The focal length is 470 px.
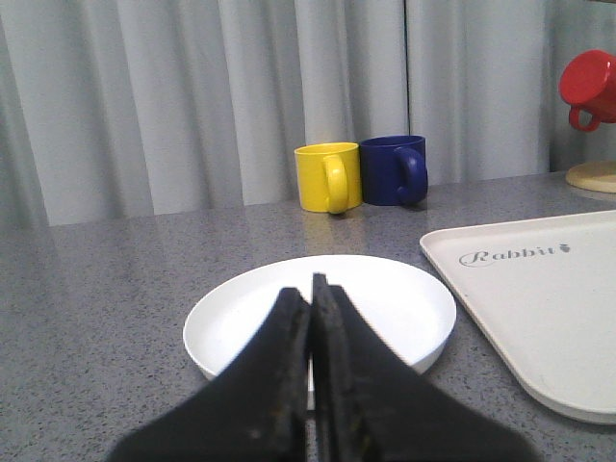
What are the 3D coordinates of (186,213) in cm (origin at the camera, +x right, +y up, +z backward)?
(-18.5, -0.5, -71.2)

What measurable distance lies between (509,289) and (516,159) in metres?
0.397

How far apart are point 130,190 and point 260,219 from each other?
238 millimetres

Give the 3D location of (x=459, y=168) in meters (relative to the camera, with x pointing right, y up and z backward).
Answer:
(0.229, 0.062, -0.718)

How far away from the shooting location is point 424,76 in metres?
0.659

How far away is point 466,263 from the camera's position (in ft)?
1.379

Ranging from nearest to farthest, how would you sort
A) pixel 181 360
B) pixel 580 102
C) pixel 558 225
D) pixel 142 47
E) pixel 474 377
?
pixel 474 377 < pixel 181 360 < pixel 558 225 < pixel 580 102 < pixel 142 47

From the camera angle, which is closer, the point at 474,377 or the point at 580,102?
the point at 474,377

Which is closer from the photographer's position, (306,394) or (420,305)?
(306,394)

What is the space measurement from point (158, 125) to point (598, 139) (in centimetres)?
64.6

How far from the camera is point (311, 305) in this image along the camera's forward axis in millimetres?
118

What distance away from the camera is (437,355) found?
0.280 m

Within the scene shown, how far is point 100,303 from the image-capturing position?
428mm

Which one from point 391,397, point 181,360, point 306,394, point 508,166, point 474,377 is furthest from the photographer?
point 508,166

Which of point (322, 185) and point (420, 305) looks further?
point (322, 185)

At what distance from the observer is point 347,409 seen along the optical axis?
0.240 feet

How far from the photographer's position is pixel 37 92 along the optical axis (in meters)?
0.669

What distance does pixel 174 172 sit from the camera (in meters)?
0.704

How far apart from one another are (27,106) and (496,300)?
66.0cm

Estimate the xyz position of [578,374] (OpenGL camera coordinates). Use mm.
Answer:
(148, -91, -261)

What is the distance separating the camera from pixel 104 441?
25.5cm

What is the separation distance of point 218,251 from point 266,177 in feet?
0.677

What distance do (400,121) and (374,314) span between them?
396 millimetres
